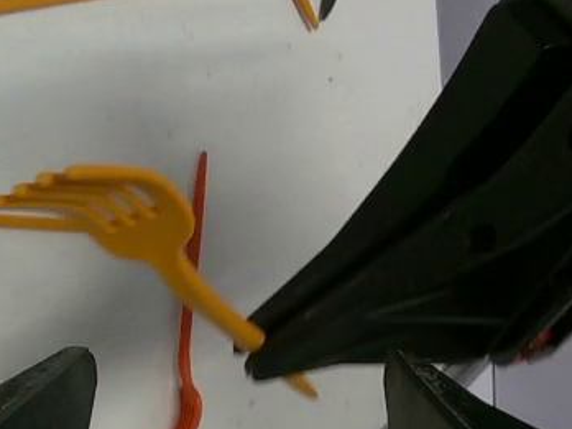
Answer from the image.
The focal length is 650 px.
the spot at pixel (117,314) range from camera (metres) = 0.32
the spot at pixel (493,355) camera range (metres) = 0.21
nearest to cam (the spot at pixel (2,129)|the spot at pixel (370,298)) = spot at pixel (370,298)
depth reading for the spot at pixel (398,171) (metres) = 0.18
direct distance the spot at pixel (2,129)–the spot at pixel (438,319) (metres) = 0.20
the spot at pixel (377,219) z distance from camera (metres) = 0.18
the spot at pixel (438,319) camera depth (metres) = 0.19
